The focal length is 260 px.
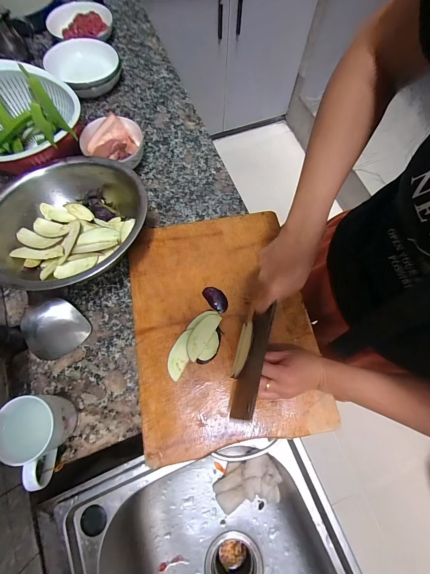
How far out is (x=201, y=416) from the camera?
39.9cm

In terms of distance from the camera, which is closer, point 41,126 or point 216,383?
point 216,383

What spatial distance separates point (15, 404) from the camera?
0.35m

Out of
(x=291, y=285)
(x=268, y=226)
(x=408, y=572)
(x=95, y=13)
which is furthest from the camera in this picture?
(x=408, y=572)

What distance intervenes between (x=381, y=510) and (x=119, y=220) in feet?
4.60

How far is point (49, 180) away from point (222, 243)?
13.46 inches

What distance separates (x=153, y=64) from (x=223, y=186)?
0.43 meters

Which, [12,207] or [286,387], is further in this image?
[12,207]

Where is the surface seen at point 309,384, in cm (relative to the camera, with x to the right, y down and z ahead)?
(13.3, 13.8, 37.2)

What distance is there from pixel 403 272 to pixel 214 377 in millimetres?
293

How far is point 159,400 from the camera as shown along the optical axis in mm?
403

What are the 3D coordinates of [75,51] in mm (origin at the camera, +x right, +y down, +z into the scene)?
(-344, -580, 648)

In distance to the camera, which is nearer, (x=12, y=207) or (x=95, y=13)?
(x=12, y=207)

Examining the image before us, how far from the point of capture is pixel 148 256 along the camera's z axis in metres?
0.48

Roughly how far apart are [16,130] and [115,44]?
0.41 meters

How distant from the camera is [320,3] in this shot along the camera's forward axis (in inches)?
43.64

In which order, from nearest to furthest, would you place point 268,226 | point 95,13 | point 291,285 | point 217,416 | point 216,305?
point 291,285, point 217,416, point 216,305, point 268,226, point 95,13

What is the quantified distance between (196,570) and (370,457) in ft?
2.95

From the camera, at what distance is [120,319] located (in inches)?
18.39

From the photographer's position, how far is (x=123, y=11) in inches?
30.58

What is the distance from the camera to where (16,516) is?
13.79 inches

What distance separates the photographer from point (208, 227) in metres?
0.51

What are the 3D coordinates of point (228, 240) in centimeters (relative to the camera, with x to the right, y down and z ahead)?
(2.5, -8.8, 50.0)
